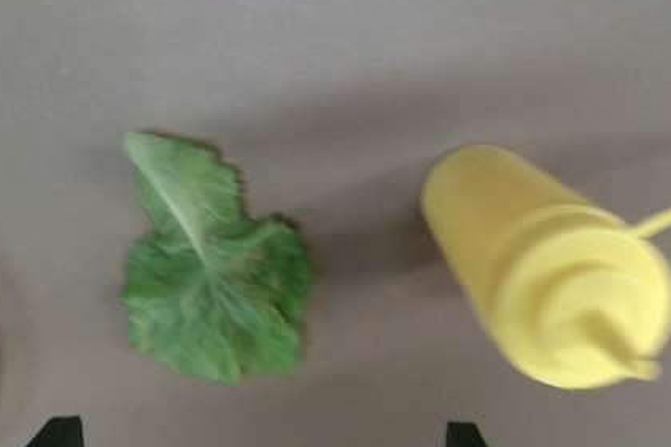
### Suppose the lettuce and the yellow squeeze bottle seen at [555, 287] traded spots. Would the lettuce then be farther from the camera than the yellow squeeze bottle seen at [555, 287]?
No

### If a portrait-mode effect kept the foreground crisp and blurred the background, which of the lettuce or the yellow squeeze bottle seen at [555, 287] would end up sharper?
The yellow squeeze bottle

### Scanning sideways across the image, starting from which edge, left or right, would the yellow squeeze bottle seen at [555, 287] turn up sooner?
Right

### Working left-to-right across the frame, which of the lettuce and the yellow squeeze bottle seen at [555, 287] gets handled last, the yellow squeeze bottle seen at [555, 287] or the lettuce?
The yellow squeeze bottle

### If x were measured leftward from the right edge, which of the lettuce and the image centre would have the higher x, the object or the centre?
The object

